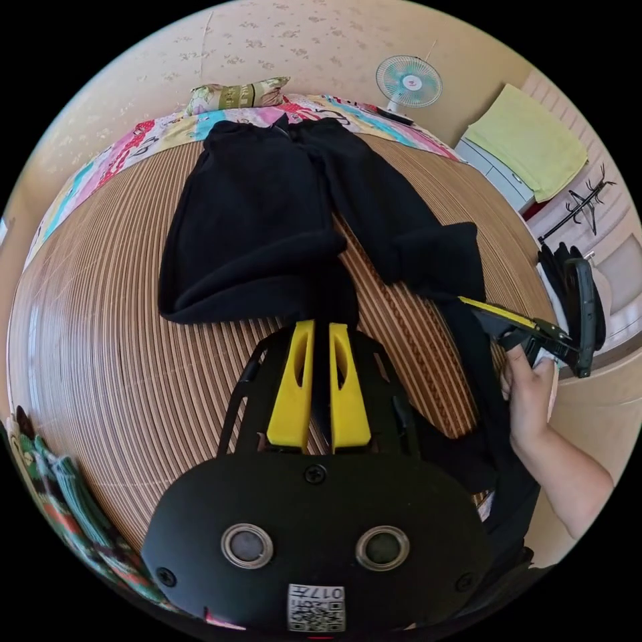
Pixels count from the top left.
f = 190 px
<question>Depth-wise, pixel [481, 409] or pixel [367, 374]: which comes first? Tell me briefly.</question>
<answer>Closer: pixel [367, 374]</answer>
<question>How far does pixel [481, 409] sit from pixel [367, 374]? Tell me briefly.</question>
<answer>approx 13.0 centimetres</answer>
<question>Estimate the camera's range to pixel [265, 375]. Tell me briefly.</question>
<answer>The depth is 8.3 centimetres.</answer>
<question>What's the distance to pixel [382, 297] from the camera position? Tell me briefly.</question>
<answer>The depth is 15.2 centimetres.</answer>
<question>Range to pixel [388, 481]? Tell me briefly.</question>
<answer>Estimated at 4.3 centimetres.</answer>
<question>Can you measure pixel [388, 481] to pixel [420, 201]? Tell me briefly.</question>
<answer>Best guess: 25.6 centimetres.</answer>
<question>For pixel [420, 201] and pixel [412, 326], whose distance to the camera is larger? Tell me briefly.</question>
<answer>Pixel [420, 201] is further away.</answer>
